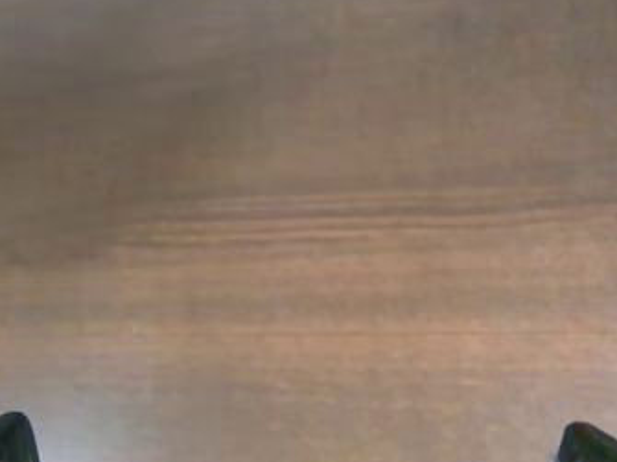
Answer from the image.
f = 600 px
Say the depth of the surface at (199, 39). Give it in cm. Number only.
51.5

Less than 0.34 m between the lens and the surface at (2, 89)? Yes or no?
no

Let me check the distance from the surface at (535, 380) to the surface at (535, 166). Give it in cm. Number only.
14.2

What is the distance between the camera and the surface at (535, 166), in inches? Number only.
16.1

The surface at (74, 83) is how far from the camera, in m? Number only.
0.545

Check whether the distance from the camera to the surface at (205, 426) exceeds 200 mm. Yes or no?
yes

